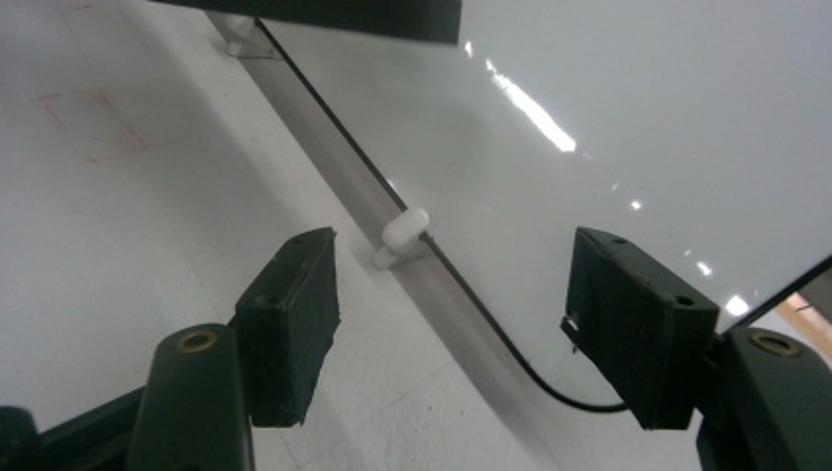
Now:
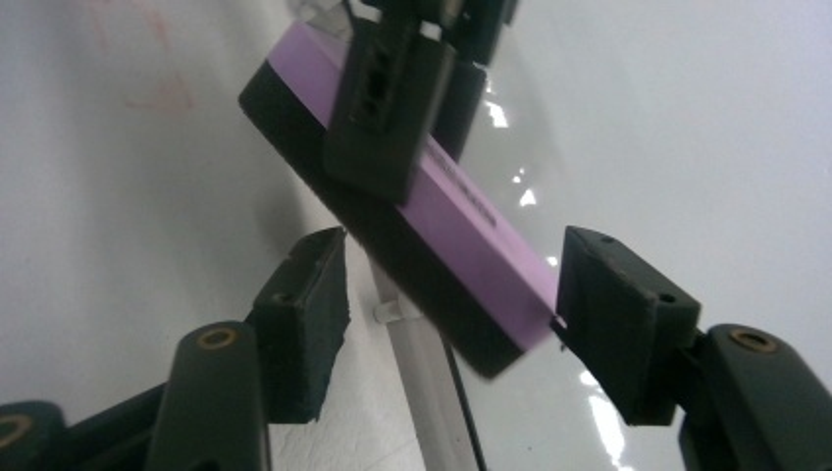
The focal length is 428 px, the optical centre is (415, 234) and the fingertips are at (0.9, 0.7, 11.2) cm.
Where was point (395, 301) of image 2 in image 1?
[389, 242]
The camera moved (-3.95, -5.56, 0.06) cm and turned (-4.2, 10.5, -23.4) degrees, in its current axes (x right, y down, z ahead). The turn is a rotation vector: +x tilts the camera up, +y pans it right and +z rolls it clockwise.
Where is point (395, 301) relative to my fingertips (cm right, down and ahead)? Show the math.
In image 1: (389, 242)
Lens distortion: small
Without the rotation = (389, 242) rotated by (4.2, -10.5, 23.4) degrees = (316, 184)
Disparity in y = 184 - 301 = -117 px
Pixels from centre = 184 - 234 = -50 px
Depth = (focal length * move down - pixels from centre * move ahead) / disparity = (428 * (-5.56) - (-50) * 0.06) / (-117) = (-2379.68 - (-3)) / (-117) = -2376.68 / (-117) = 20.3 cm
Right of the camera = (x - centre x) * depth / focal length = (395 - 415) * 20.3 / 428 = -0.9 cm
Down from the camera = (y - centre y) * depth / focal length = (301 - 234) * 20.3 / 428 = 3.2 cm
Offset = (right, down, depth) - fingertips = (-0.9, 3.2, 20.3) - (0.9, 0.7, 11.2) = (-1.8, 2.5, 9.1) cm
Would the fingertips close on that exact spot? no
